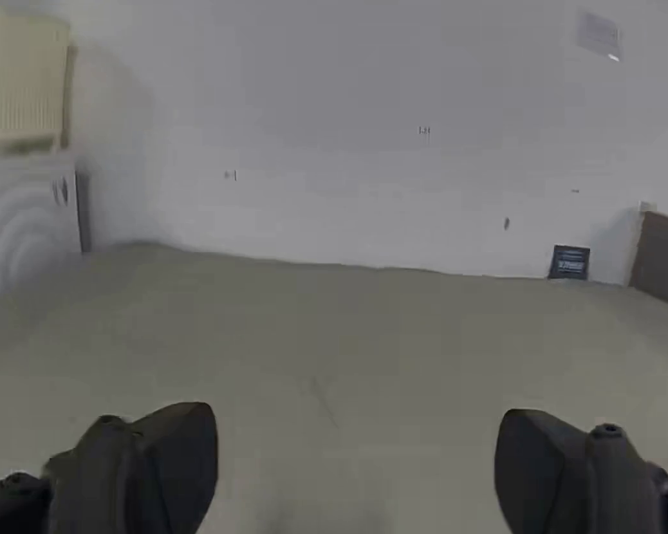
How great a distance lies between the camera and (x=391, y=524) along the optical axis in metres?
0.333

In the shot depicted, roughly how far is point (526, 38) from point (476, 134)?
0.425m

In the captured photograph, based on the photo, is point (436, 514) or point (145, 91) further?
point (145, 91)

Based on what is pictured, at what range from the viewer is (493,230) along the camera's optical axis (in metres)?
1.219

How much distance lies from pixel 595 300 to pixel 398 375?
2.736ft

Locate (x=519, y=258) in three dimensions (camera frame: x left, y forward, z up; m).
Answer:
(-0.689, 1.244, 0.026)

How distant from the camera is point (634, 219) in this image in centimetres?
115.6

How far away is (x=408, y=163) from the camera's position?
1167 millimetres

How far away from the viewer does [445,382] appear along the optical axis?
59.4 centimetres

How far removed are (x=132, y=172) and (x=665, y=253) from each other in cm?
199.1

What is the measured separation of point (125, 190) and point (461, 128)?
125.3 cm

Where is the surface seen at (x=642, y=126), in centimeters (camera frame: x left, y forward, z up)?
(-124.3, 104.7, 56.5)

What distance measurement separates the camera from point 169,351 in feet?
2.020

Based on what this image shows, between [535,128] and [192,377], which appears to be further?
[535,128]

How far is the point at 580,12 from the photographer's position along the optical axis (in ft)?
3.079

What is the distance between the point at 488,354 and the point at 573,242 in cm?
85.6

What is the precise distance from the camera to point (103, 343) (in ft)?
1.988

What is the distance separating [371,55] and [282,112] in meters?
0.351

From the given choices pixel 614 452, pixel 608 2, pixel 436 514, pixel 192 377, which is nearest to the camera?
pixel 614 452

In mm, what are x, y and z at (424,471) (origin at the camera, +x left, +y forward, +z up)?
(-109, 404, -259)

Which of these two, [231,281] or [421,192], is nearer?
[231,281]

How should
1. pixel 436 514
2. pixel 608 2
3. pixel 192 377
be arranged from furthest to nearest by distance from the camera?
pixel 608 2
pixel 192 377
pixel 436 514

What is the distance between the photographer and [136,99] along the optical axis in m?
1.137
